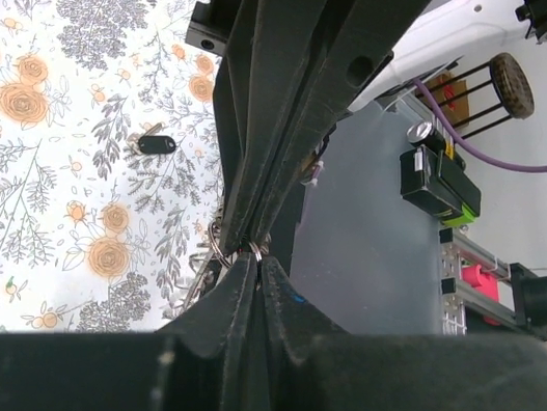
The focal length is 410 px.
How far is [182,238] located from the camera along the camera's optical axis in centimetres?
45.9

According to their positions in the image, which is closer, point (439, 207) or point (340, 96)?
point (340, 96)

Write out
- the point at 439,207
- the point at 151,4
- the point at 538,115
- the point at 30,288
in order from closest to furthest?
the point at 30,288 < the point at 151,4 < the point at 439,207 < the point at 538,115

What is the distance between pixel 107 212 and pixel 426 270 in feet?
1.96

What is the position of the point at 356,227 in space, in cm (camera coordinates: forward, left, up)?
(67.4, -13.6, -3.7)

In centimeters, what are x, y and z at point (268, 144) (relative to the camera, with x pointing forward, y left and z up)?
(13.8, 0.2, 2.0)

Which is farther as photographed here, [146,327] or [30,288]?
[146,327]

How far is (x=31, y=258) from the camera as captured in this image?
356 millimetres

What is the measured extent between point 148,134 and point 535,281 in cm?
89.5

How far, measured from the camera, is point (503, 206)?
89.00 inches

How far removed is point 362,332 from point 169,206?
0.35 metres

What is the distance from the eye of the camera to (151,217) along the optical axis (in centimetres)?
44.2

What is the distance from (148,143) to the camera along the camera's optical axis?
1.513ft

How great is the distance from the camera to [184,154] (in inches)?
19.49

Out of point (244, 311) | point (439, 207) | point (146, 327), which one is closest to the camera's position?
point (244, 311)

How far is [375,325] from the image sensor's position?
636 millimetres

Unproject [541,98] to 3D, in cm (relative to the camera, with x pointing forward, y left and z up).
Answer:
(227.5, -147.7, 59.1)

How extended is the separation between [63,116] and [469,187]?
75.8 cm

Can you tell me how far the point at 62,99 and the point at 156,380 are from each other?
45.6 centimetres

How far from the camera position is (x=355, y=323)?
60.8 cm

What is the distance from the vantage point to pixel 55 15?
43.8cm

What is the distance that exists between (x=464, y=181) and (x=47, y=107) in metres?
0.76

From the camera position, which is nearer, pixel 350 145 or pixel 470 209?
pixel 350 145
